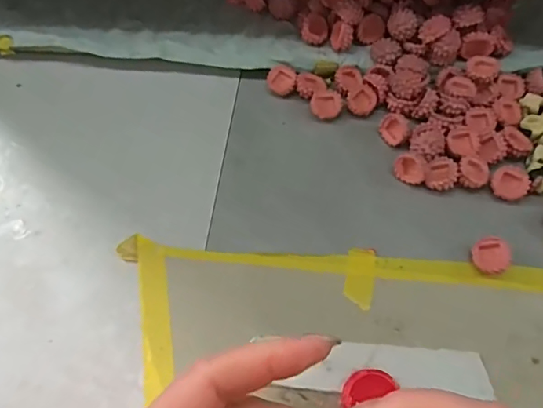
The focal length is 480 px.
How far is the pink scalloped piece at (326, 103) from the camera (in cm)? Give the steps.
Edge pixels: (309, 104), (343, 104)
True size ~ 2.2 cm
Apparent size = 343 - 309 = 34 px
Distance from the camera = focal length * true size / apparent size = 480 * 2.2 / 34 = 31.1 cm
